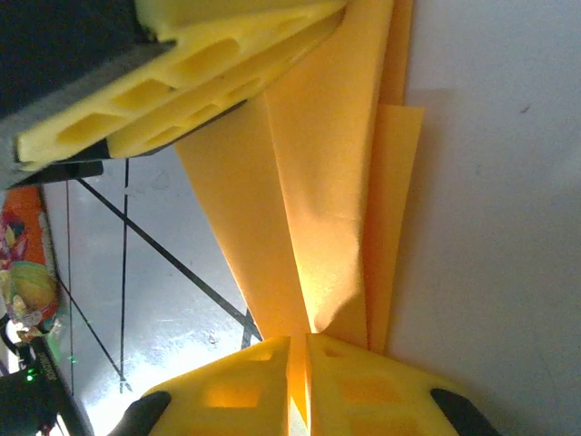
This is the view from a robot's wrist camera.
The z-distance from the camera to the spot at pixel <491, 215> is 0.063 m.
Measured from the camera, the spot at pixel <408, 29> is 0.068 m away.
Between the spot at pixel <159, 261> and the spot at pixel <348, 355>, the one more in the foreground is the spot at pixel <348, 355>.
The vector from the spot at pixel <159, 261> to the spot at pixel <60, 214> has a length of 0.160 m.
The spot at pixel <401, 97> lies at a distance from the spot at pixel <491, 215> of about 0.028 m.
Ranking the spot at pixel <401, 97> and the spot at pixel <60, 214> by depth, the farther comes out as the spot at pixel <60, 214>.
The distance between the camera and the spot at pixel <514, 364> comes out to 0.063 m.
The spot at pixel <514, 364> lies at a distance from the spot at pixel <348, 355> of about 0.031 m.
